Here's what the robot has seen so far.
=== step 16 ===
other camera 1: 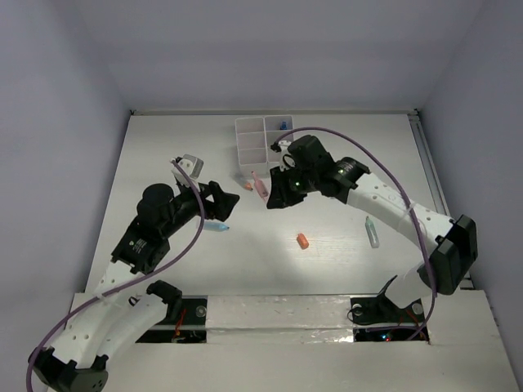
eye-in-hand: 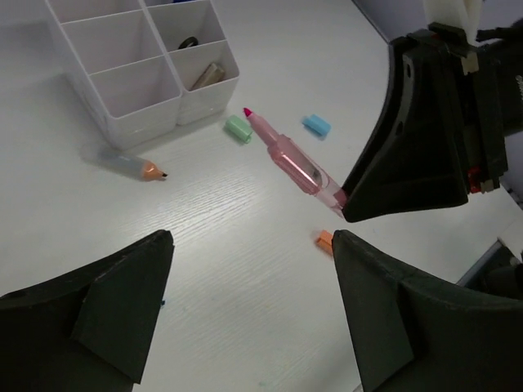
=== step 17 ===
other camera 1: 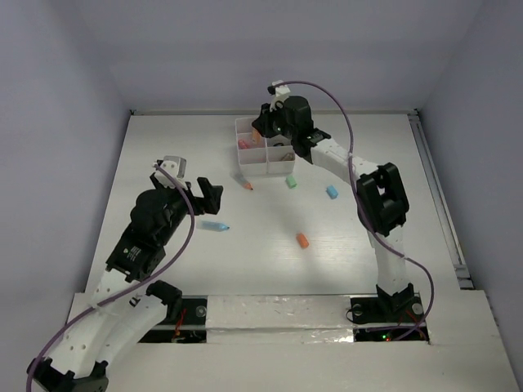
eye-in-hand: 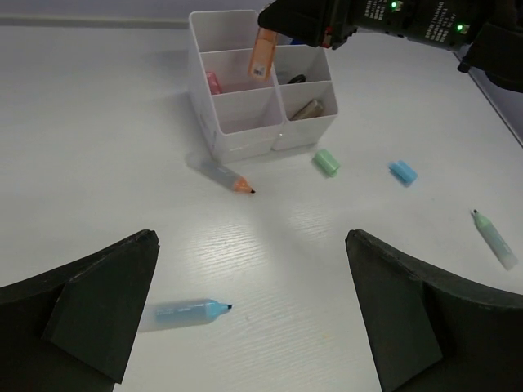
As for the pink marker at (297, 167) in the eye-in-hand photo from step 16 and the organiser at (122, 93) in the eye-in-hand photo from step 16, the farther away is the organiser.
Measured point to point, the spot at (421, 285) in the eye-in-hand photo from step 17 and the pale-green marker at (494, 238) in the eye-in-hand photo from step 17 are 56 cm apart.
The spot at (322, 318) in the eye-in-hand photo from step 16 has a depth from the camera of 41 cm.
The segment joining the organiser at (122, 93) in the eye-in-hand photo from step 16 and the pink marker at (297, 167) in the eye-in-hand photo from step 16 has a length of 28 cm.
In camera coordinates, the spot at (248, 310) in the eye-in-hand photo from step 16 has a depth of 38 cm.
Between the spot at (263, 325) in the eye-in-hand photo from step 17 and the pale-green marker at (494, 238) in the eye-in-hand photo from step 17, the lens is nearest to the spot at (263, 325) in the eye-in-hand photo from step 17.
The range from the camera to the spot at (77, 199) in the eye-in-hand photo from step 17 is 39 cm.
